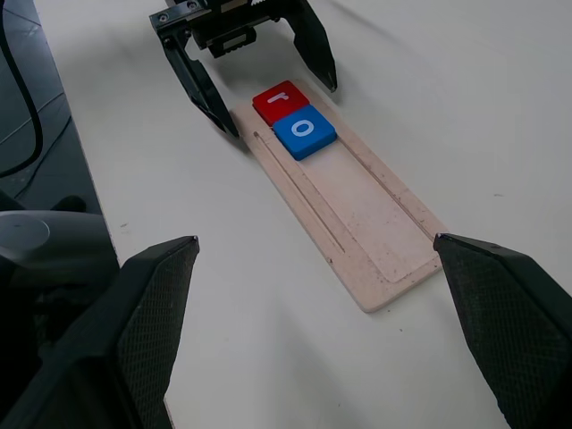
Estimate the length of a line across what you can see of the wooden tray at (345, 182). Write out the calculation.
Physical size ≈ 6.3 cm
Endpoints: (297, 216), (378, 159)
Apparent size = sqrt((378 - 297)^2 + (216 - 159)^2) = 99 px
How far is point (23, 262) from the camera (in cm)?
37.8
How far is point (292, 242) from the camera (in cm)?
20.8
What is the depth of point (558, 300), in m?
0.063
